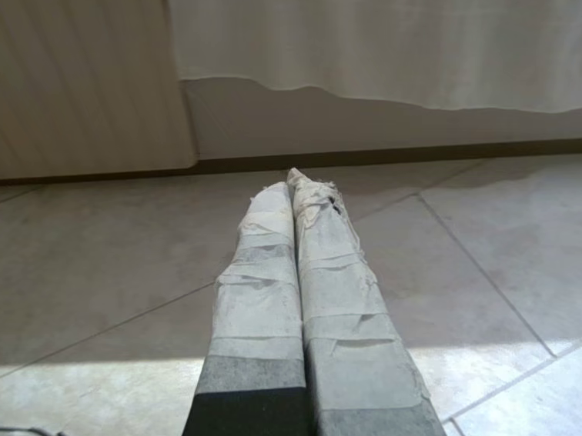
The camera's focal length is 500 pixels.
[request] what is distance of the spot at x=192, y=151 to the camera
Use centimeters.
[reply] 84.6 centimeters
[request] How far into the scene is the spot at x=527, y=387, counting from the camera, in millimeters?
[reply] 732 millimeters
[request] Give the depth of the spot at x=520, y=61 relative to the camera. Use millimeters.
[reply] 731 millimeters
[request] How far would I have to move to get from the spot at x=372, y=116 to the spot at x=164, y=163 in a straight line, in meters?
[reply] 0.370 meters
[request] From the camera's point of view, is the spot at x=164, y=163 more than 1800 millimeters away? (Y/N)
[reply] N
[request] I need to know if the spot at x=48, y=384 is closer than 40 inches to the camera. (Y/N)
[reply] Y
